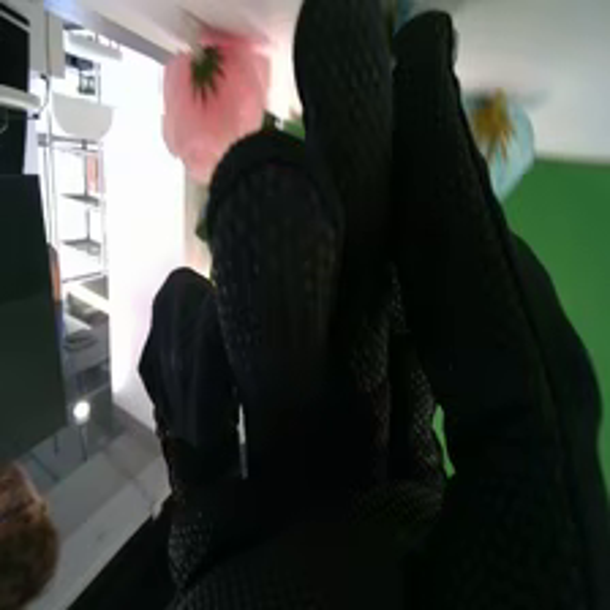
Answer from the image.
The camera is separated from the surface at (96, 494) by 2.7 m.
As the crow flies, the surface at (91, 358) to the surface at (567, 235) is 4.5 m.
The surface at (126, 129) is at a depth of 2.7 m.
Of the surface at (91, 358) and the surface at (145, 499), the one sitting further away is the surface at (91, 358).
